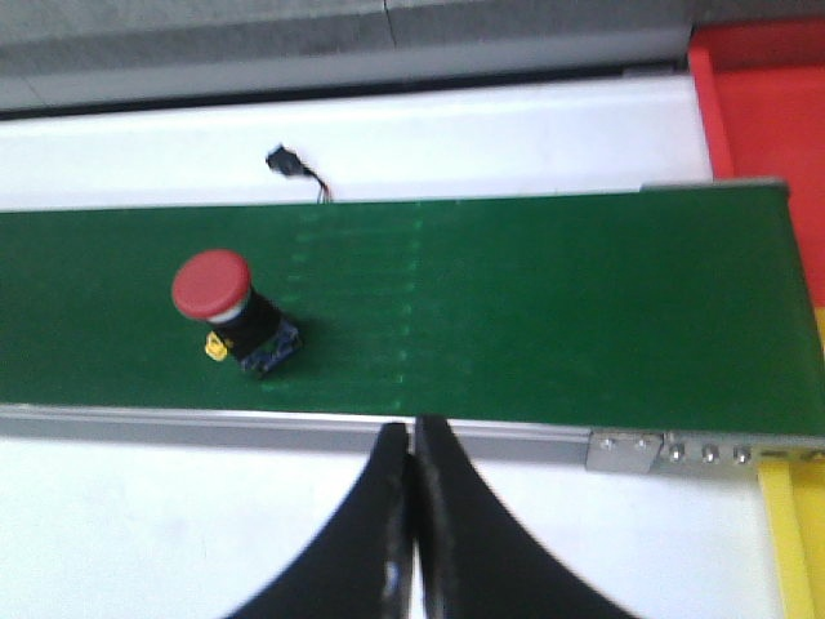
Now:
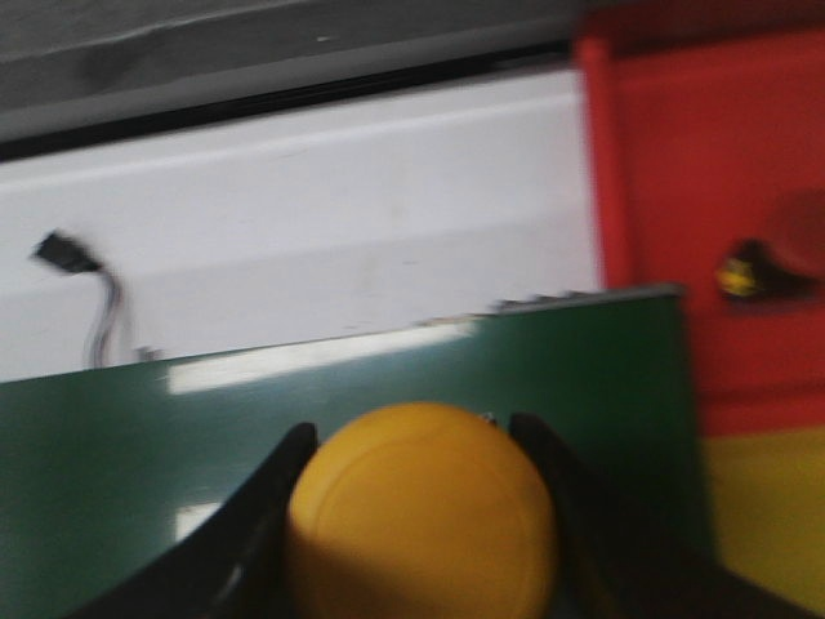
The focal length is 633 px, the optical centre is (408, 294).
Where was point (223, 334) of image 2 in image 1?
hidden
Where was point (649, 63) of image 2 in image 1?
[744, 77]
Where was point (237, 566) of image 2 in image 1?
on the gripper
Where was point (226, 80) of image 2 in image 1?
[428, 55]
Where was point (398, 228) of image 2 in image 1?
[541, 167]
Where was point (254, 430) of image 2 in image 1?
[445, 245]
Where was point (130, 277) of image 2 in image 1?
[334, 184]
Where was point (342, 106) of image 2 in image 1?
[504, 88]
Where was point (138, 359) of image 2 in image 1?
hidden
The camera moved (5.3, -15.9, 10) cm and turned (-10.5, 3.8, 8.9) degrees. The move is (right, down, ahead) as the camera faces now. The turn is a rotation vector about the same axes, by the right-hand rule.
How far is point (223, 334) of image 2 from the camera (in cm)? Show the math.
In image 1: hidden, so can't triangulate
Depth by eye ≈ 36.5 cm
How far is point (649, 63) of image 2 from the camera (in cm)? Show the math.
In image 1: (744, 77)
Lens distortion: small
Without the rotation = (744, 77) rotated by (10.5, -3.8, -8.9) degrees = (671, -104)
Parallax in y = -104 - 63 = -167 px
Pixels from centre = -104 - 294 = -398 px
Depth = (focal length × move down - pixels from centre × move ahead) / parallax = (633 × (-15.9) - (-398) × 10) / (-167) = (-10064.7 - (-3980)) / (-167) = -6084.7 / (-167) = 36.4 cm
